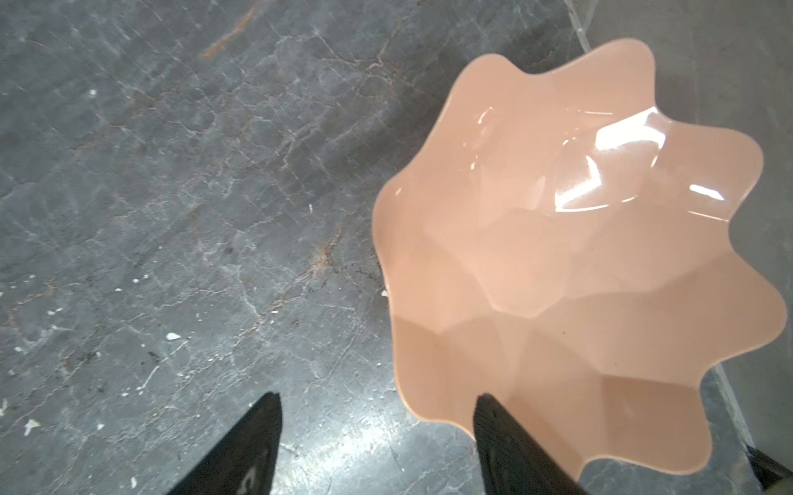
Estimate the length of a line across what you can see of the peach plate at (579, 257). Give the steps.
Real span ≈ 23.2 cm
Edges: (549, 72), (607, 458)
Span in pixels = √((607 − 549)² + (458 − 72)²) = 390 px
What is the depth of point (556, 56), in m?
0.233
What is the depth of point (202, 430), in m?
0.207
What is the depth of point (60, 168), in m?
0.202
